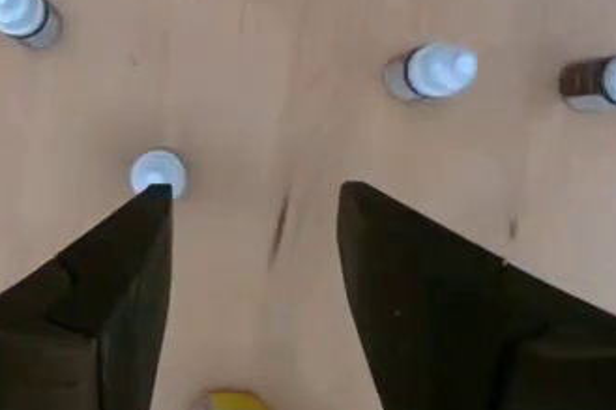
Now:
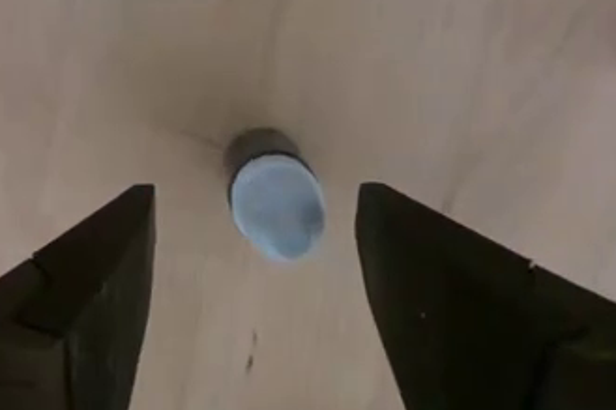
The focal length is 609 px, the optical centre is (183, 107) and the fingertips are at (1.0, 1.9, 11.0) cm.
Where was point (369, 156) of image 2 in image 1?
[228, 160]
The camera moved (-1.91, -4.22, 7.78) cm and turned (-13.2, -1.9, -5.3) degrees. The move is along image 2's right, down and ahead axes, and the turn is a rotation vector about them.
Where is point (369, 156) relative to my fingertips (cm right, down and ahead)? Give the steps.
Same point in image 1: (228, 160)
Lens distortion: small
Without the rotation = (228, 160) rotated by (13.2, 1.9, 5.3) degrees = (250, 24)
Shift in y = 24 - 156 = -132 px
Pixels from centre = 24 - 107 = -83 px
Depth = (focal length * move down - pixels from centre * move ahead) / shift = (609 * (-4.22) - (-83) * 7.78) / (-132) = (-2569.98 - (-645.74)) / (-132) = -1924.24 / (-132) = 14.6 cm
Right of the camera = (x - centre x) * depth / focal length = (369 - 183) * 14.6 / 609 = 4.5 cm
Down from the camera = (y - centre y) * depth / focal length = (156 - 107) * 14.6 / 609 = 1.2 cm
Offset = (right, down, depth) - fingertips = (4.5, 1.2, 14.6) - (1.0, 1.9, 11.0) = (3.5, -0.7, 3.6) cm
Between the fingers? no
